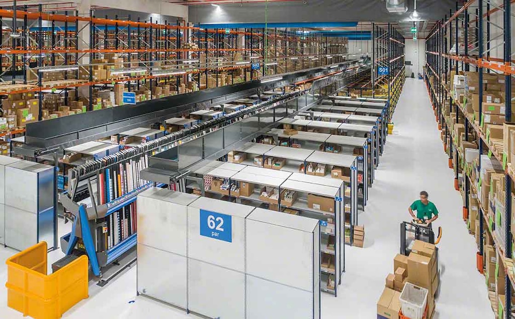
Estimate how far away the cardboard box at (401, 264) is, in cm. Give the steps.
Endpoints: (407, 256), (407, 273)
Actual size: about 24.6 cm
Size in the image = 273 - 256 = 17 px
Focal length: about 390 px
Distance = focal length * actual size / size in the image = 390 * 24.6 / 17 = 564.4 cm
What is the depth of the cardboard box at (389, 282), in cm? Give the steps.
Endpoints: (391, 273), (389, 288)
Actual size: about 20.2 cm
Size in the image = sqrt((391 - 389)^2 + (288 - 273)^2) = 15 px
Distance = focal length * actual size / size in the image = 390 * 20.2 / 15 = 525.2 cm
